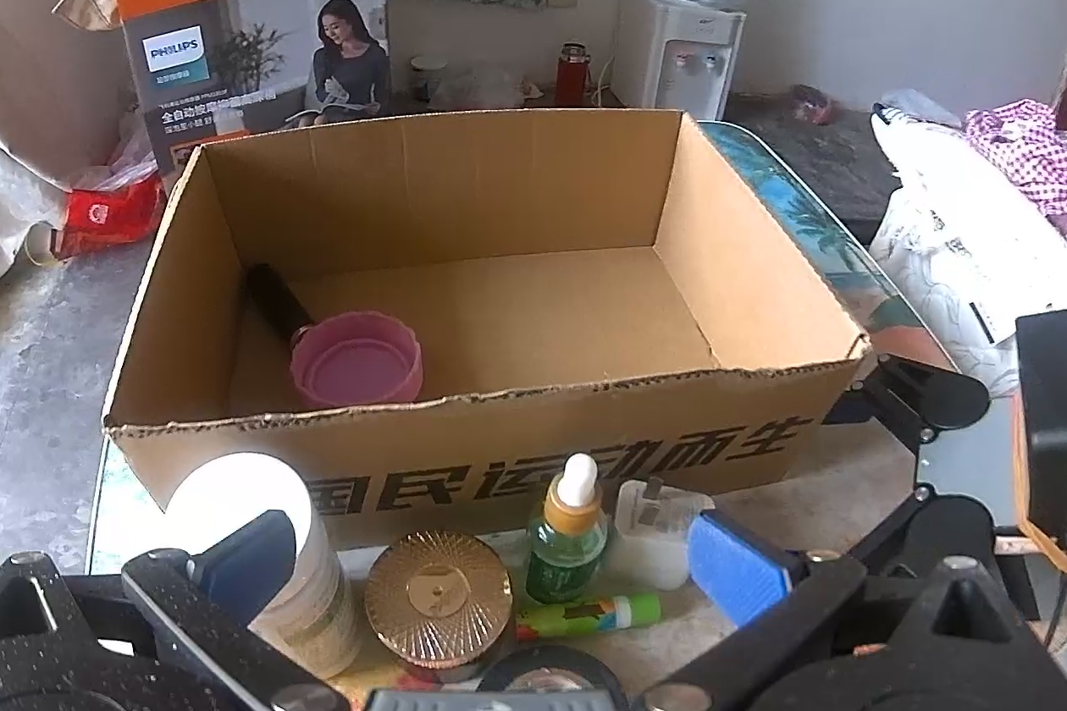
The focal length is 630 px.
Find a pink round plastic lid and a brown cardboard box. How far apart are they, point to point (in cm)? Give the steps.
Pink round plastic lid: at (357, 359), depth ≈ 36.3 cm
Brown cardboard box: at (593, 286), depth ≈ 42.7 cm
Offset in the image plane ≈ 15.6 cm
Depth offset = 42.7 − 36.3 = 6.4 cm
Straight-line distance = √(offset in the image plane² + depth offset²) = √(15.6² + 6.4²) = 16.9 cm
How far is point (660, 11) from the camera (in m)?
1.368
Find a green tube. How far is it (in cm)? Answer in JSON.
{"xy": [602, 614], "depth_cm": 26.1}
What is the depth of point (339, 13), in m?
0.896
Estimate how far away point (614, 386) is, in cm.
22.2
